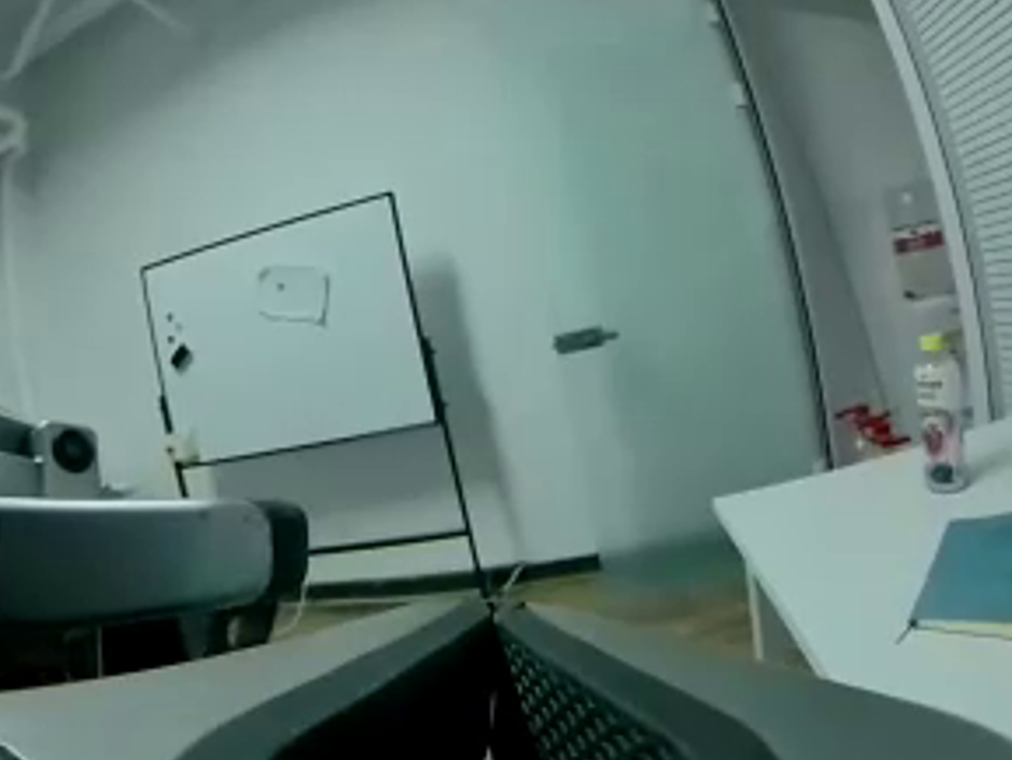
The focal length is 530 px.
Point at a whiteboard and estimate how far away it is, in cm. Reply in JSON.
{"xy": [292, 334], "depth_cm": 196.9}
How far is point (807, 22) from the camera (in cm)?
195.0
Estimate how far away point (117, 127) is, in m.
2.391
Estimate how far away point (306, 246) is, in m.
1.956
